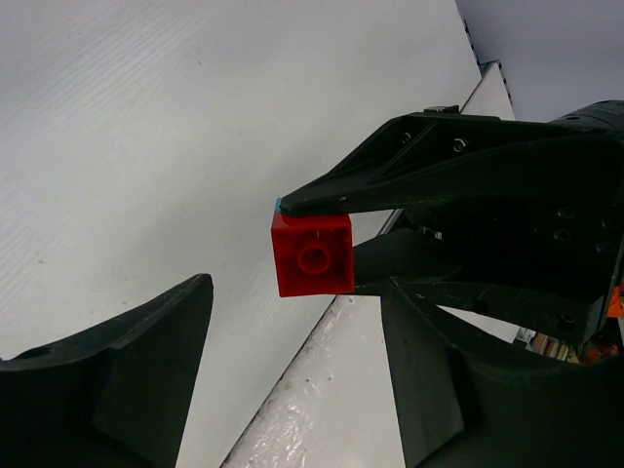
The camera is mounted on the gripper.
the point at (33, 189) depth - 26.5 cm
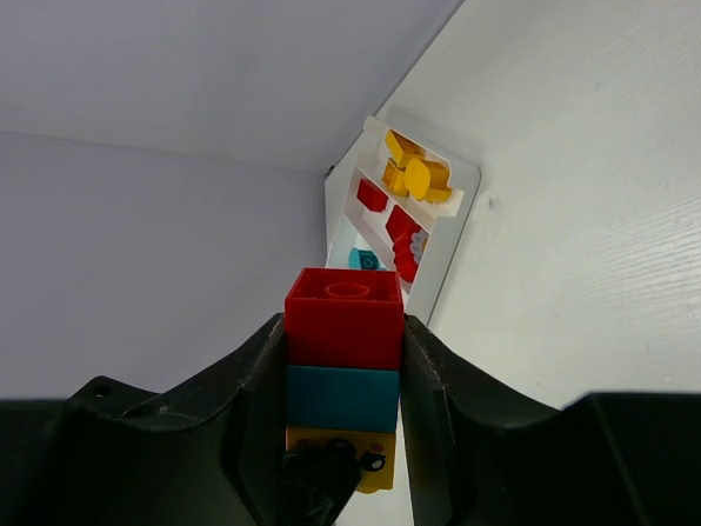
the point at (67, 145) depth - 81.8 cm
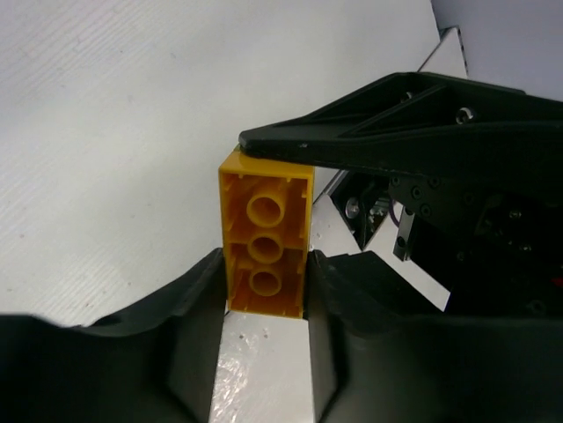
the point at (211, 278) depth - 10.9 cm
